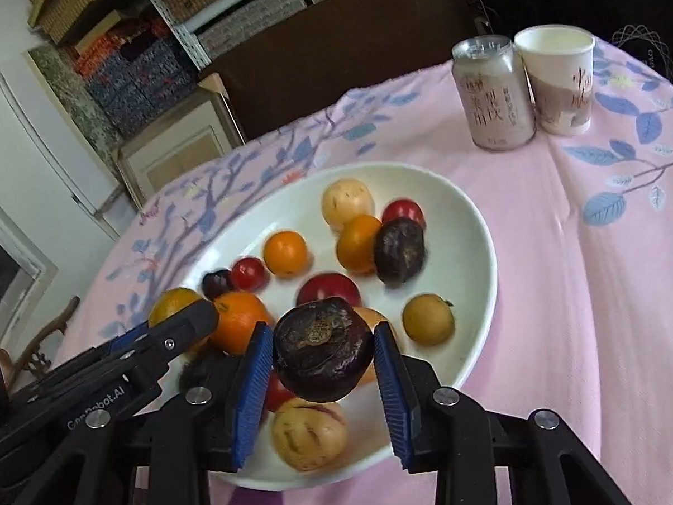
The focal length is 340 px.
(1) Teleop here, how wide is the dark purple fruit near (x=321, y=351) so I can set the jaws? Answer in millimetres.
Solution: 37 millimetres
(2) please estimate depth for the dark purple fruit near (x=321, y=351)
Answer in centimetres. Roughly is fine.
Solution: 11 centimetres
